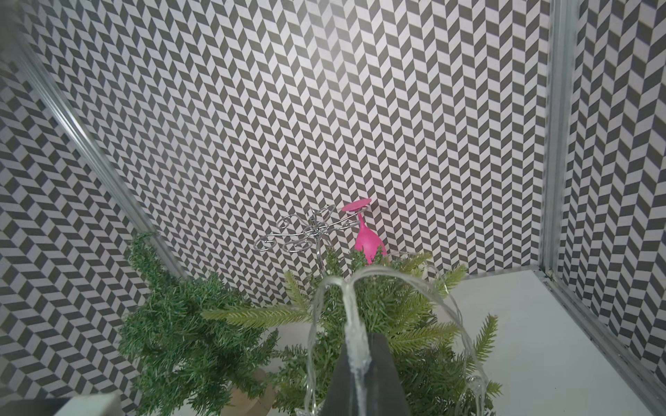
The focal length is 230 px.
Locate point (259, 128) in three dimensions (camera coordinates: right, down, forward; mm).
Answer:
(-197, -192, 586)

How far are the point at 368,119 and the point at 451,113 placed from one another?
7.18 inches

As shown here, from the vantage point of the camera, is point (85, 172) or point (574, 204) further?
point (85, 172)

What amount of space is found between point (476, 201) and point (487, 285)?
0.241 metres

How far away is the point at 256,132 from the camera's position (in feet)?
1.939

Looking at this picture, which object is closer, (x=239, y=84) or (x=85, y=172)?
(x=239, y=84)

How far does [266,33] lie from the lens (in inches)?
19.64

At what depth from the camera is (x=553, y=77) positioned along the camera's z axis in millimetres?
451

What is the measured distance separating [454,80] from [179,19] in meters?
0.602

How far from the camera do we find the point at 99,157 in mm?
654

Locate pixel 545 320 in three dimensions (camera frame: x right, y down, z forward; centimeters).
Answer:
(47.6, 23.6, 53.4)

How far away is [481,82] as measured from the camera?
1.591ft

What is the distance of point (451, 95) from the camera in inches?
19.77

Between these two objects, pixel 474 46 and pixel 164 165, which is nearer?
pixel 474 46

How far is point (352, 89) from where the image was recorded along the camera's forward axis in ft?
1.718

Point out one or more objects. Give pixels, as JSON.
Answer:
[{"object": "strand", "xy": [351, 310]}]

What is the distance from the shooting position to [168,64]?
54.6cm

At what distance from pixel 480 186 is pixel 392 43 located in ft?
1.210
